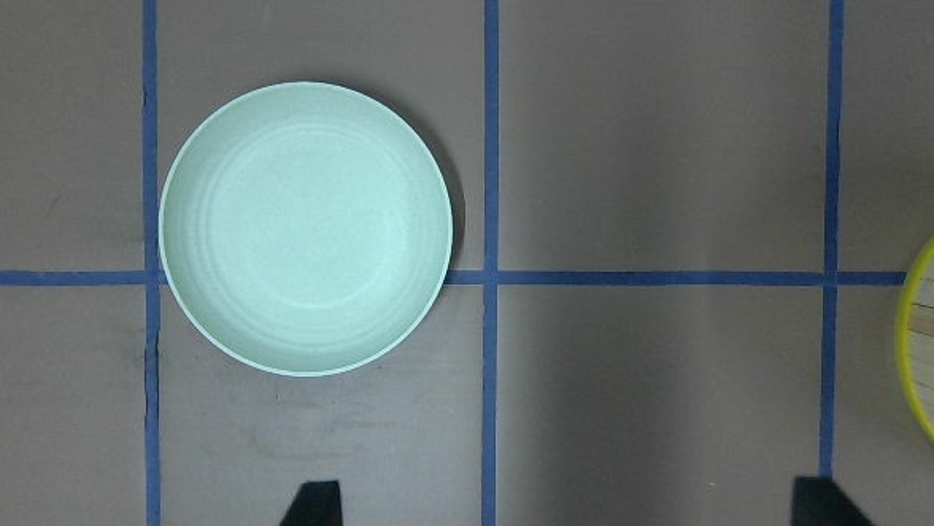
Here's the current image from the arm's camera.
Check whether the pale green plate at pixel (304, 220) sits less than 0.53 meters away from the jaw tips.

yes

